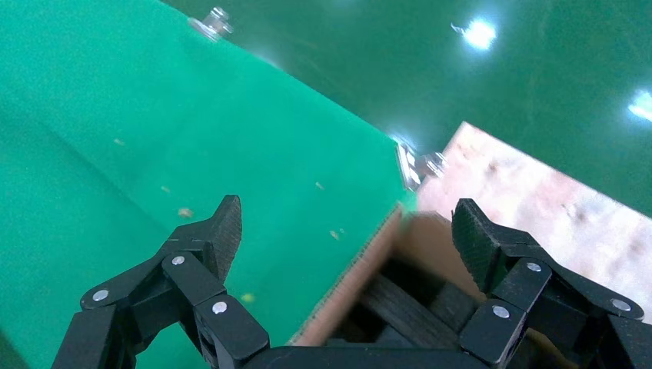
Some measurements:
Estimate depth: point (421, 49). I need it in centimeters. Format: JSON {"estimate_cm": 54.7}
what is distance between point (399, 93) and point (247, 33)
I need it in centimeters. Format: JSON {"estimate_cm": 31.4}
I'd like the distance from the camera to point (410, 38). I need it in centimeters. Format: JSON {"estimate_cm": 55.7}
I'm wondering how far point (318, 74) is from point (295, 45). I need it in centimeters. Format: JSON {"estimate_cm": 8.1}
